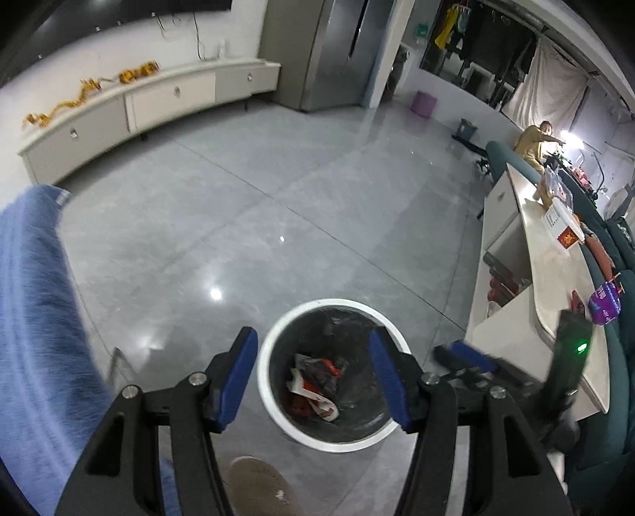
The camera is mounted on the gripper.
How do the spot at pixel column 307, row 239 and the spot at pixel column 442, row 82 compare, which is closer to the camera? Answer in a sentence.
In this photo, of the spot at pixel column 307, row 239 and the spot at pixel column 442, row 82, the one closer to the camera is the spot at pixel column 307, row 239.
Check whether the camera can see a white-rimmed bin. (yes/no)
Yes.
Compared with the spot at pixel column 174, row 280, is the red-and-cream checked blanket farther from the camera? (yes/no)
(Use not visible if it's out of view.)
not visible
